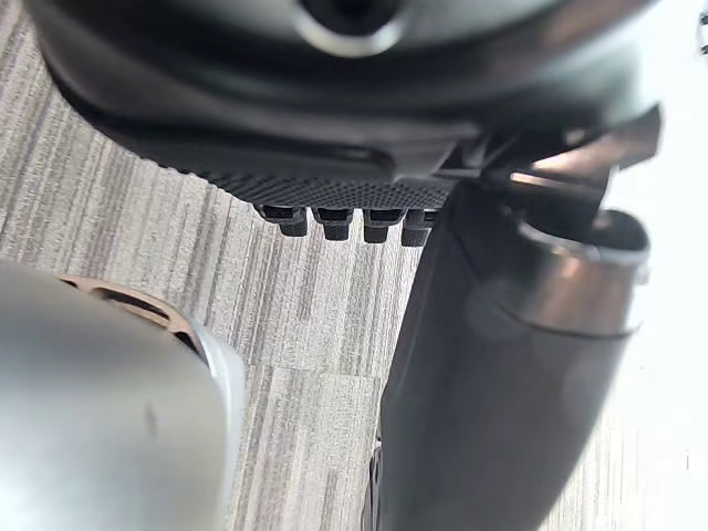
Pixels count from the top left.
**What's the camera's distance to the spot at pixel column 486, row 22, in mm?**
38mm

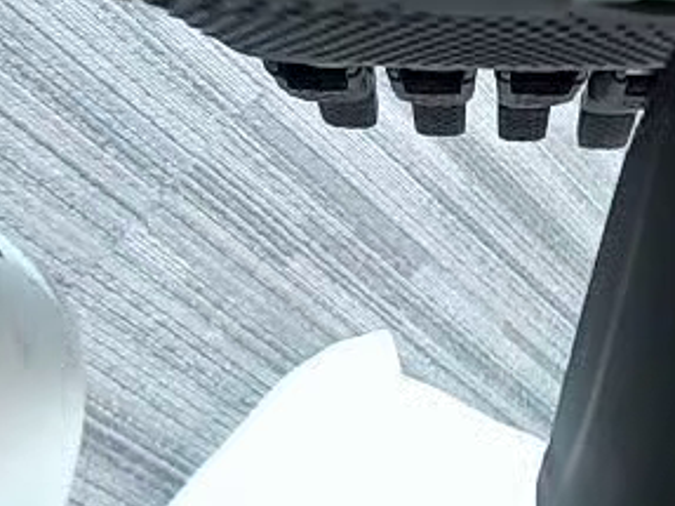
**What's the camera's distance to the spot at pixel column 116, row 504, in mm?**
607mm

